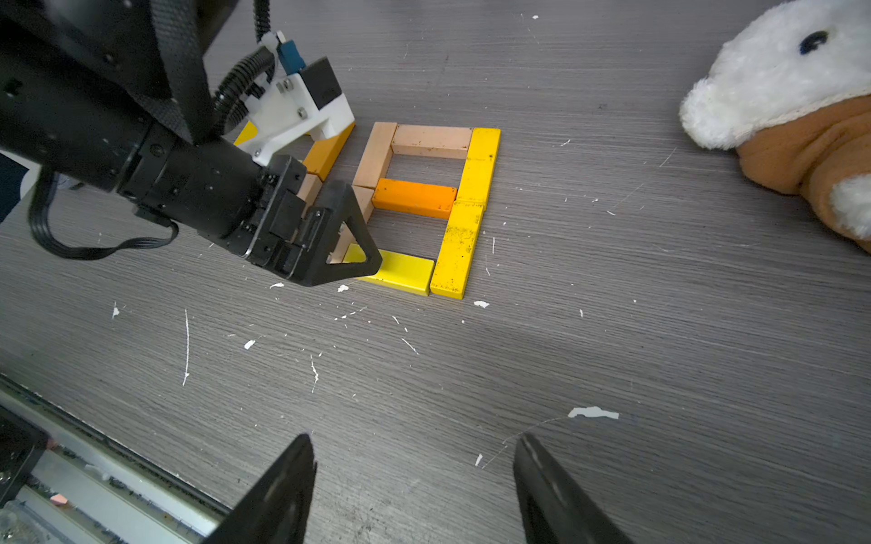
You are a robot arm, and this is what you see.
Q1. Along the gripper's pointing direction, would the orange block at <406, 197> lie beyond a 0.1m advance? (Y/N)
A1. Y

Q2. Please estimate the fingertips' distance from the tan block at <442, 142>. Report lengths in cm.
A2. roughly 29.2cm

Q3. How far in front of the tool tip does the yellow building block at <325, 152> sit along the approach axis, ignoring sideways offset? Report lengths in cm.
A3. roughly 31.3cm

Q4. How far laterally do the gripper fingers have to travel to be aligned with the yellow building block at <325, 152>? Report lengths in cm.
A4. 11.6cm left

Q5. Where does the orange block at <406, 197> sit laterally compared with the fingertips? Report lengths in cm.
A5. 1.8cm left

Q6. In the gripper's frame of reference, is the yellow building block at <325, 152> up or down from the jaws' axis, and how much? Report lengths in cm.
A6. 4.9cm up

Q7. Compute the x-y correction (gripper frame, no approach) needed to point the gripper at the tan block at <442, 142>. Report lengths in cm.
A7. 1.9cm right, 6.1cm up

